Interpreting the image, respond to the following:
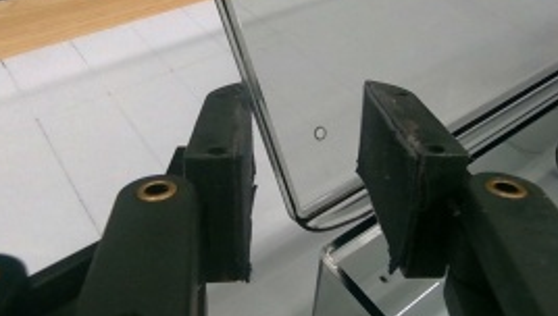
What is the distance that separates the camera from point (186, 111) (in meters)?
0.19

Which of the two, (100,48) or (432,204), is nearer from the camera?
(432,204)

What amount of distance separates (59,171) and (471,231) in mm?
145

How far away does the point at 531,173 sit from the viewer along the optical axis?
165 millimetres

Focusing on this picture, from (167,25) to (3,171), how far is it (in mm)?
111

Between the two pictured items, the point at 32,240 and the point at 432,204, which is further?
the point at 32,240

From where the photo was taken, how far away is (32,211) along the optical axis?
151mm

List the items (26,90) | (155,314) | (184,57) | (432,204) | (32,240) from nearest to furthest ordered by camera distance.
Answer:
1. (155,314)
2. (432,204)
3. (32,240)
4. (26,90)
5. (184,57)

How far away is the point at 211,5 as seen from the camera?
0.25 meters

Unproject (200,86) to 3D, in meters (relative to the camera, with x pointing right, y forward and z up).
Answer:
(-0.035, 0.201, 0.032)

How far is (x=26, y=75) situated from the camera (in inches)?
7.87

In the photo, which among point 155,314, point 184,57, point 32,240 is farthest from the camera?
point 184,57

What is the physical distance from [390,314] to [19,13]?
27.0 cm

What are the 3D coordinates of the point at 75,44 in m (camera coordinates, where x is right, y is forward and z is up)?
(-0.098, 0.218, 0.055)

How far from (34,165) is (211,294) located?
0.278 ft

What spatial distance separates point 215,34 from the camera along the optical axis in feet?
0.76

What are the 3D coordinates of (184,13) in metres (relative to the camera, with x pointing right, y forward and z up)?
(-0.051, 0.244, 0.078)

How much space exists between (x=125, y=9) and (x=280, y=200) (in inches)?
7.36

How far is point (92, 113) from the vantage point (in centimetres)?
18.6

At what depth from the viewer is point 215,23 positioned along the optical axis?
0.781ft

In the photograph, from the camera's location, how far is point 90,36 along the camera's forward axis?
0.22 m
